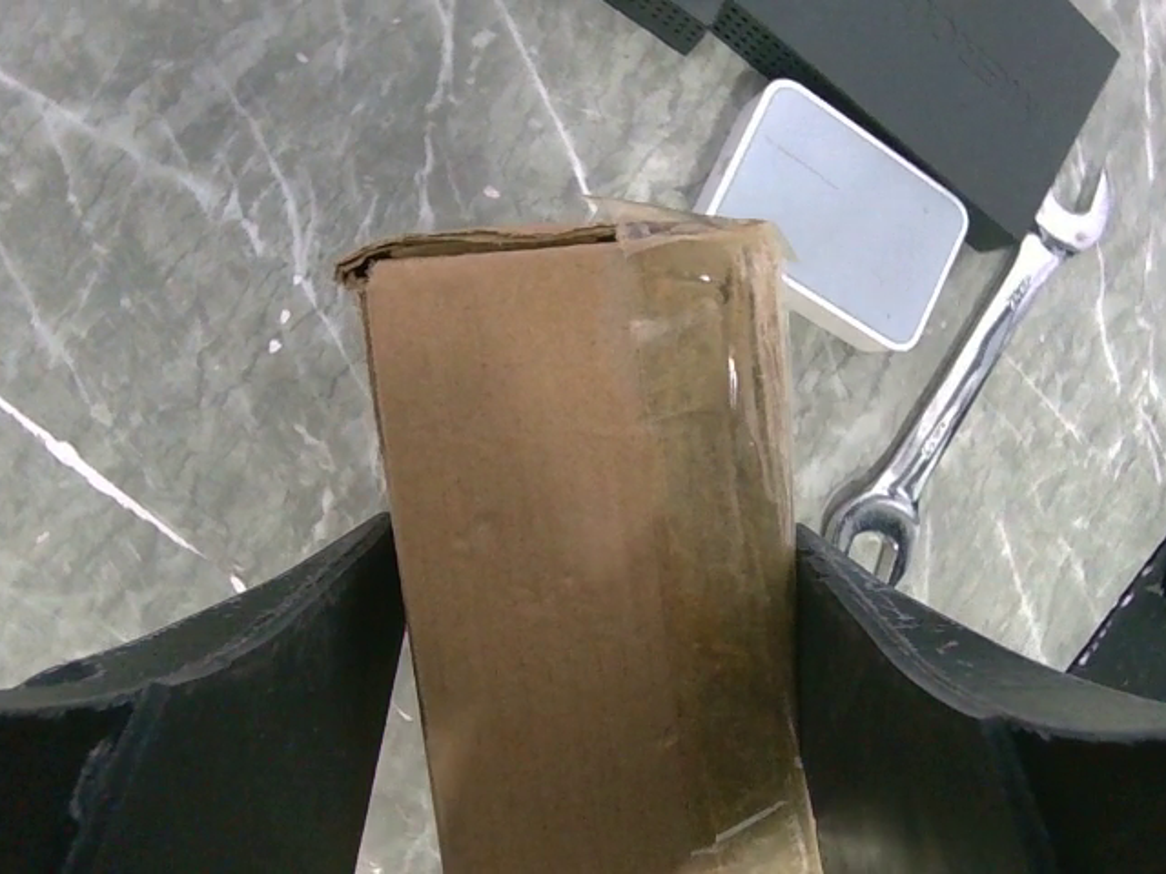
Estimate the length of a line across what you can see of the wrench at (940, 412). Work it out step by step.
True size ~ 17.2 cm
Endpoints: (871, 532), (1060, 206)
Size in the image = sqrt((1060 - 871)**2 + (532 - 206)**2) = 377 px
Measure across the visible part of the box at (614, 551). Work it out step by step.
True size ~ 5.8 cm
Endpoints: (401, 565), (791, 541)
Size in the image = sqrt((791 - 401)**2 + (565 - 541)**2) = 391 px
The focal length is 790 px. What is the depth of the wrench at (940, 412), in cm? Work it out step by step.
Depth = focal length * true size / size in the image = 790 * 17.2 / 377 = 36.0 cm
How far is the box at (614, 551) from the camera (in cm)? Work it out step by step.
Depth = focal length * true size / size in the image = 790 * 5.8 / 391 = 11.7 cm
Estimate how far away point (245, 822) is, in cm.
7.9
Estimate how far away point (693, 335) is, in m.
0.113
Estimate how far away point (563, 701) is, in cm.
11.4
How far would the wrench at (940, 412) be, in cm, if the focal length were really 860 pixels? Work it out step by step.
Depth = focal length * true size / size in the image = 860 * 17.2 / 377 = 39.2 cm
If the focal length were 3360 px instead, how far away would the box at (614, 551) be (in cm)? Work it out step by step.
Depth = focal length * true size / size in the image = 3360 * 5.8 / 391 = 49.8 cm
